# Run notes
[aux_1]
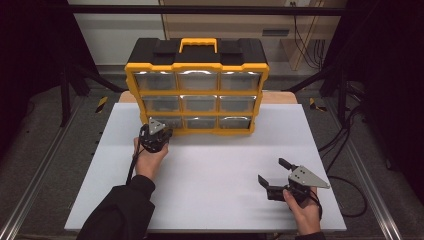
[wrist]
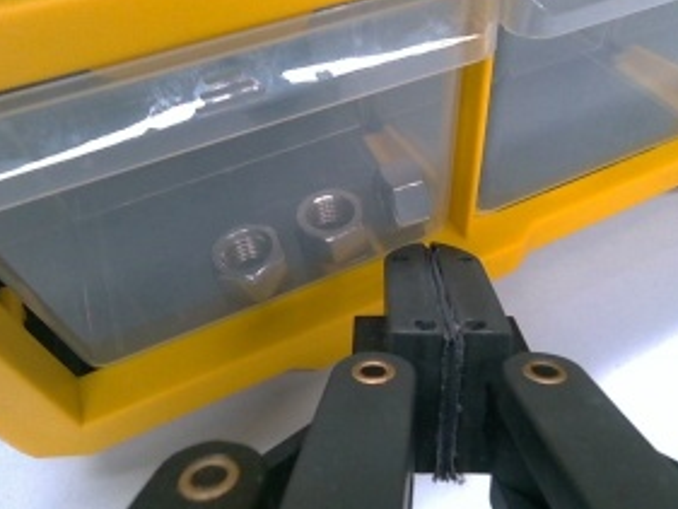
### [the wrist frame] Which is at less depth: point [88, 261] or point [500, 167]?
Point [88, 261]

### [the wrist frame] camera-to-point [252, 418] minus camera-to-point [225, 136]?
5.9 centimeters

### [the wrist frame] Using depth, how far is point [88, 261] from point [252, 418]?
6.9 centimeters

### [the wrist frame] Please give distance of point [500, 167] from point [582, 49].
3.9 centimeters

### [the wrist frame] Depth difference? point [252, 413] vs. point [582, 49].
2.3 centimeters

